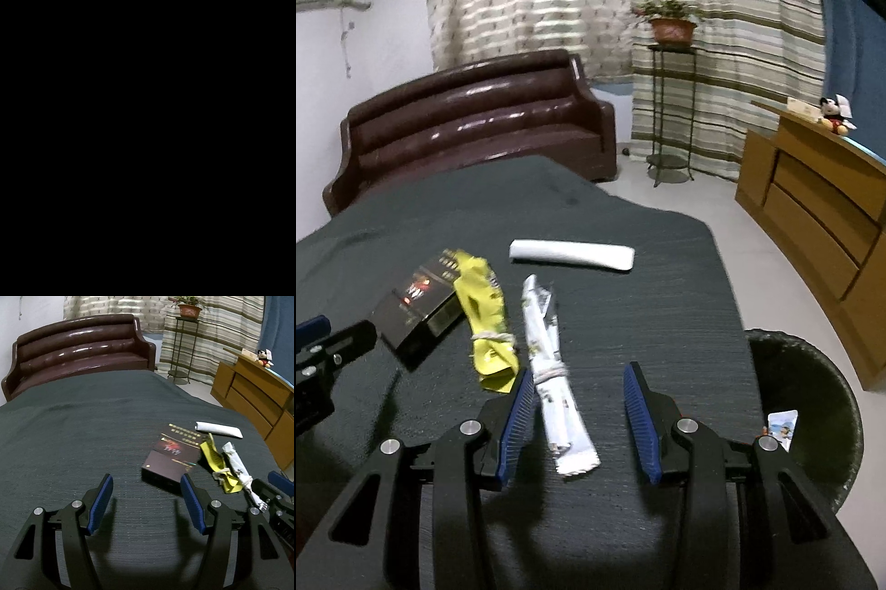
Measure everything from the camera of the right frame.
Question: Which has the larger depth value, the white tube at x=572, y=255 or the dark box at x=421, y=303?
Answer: The white tube

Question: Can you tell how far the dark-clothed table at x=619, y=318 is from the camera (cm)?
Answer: 16.8 cm

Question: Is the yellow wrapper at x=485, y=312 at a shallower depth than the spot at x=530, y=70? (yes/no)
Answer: Yes

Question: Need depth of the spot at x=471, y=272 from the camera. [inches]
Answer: 6.2 in

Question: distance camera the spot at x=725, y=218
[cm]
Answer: 137.5 cm

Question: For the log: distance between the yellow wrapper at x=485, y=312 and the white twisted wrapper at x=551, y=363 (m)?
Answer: 0.048 m

